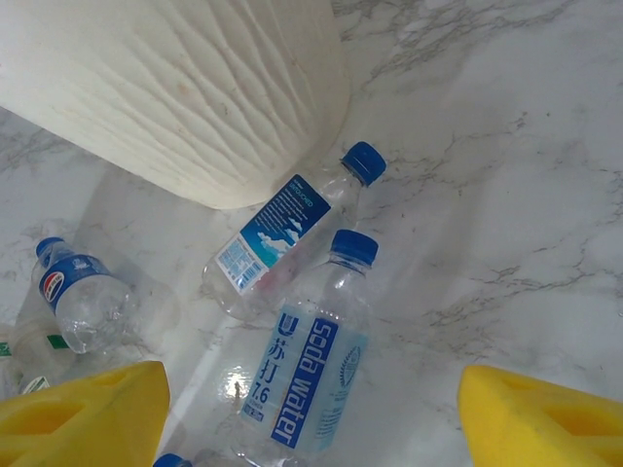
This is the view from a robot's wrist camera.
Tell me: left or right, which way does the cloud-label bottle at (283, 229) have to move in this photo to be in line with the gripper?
right
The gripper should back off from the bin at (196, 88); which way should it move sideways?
right
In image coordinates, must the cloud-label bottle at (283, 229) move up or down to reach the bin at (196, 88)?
up
